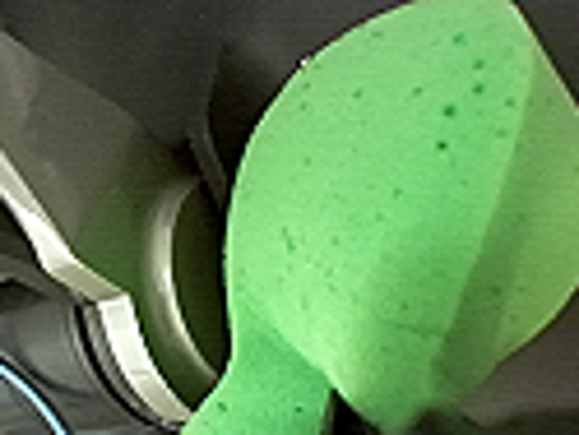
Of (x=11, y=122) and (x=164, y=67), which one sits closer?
(x=11, y=122)

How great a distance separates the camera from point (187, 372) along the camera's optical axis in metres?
0.16

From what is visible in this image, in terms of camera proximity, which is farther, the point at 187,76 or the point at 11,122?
the point at 187,76

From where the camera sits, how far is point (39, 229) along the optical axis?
0.440ft

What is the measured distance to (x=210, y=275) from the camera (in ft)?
0.57

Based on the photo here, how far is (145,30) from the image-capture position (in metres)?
0.27

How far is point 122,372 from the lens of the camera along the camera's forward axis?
6.18 inches

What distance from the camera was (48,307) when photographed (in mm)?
169

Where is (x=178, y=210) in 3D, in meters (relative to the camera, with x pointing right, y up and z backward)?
(-0.046, 0.003, -0.169)

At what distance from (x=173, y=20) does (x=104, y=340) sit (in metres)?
0.20

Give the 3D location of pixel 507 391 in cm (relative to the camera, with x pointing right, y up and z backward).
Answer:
(11.0, -8.8, -19.8)

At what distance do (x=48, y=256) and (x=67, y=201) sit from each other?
1.9 centimetres

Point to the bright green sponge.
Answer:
[414, 219]

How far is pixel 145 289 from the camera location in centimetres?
15.3

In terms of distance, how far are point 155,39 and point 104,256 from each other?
0.18m

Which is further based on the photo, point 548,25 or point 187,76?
point 187,76

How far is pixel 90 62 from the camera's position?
297 mm

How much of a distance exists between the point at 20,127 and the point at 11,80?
0.054 feet
